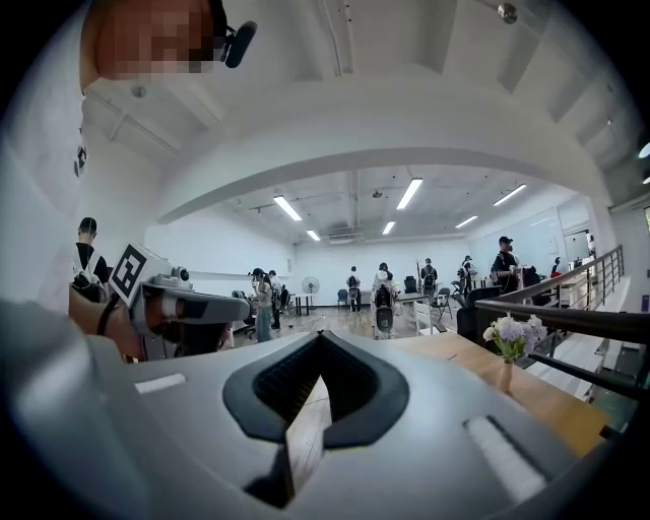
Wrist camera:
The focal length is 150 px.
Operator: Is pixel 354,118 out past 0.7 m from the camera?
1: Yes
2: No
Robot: 1
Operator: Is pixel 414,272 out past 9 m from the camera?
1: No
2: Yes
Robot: 1
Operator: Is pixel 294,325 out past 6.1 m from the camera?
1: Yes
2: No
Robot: 2
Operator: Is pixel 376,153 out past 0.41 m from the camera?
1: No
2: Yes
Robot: 2
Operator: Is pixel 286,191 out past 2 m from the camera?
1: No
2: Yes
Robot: 2
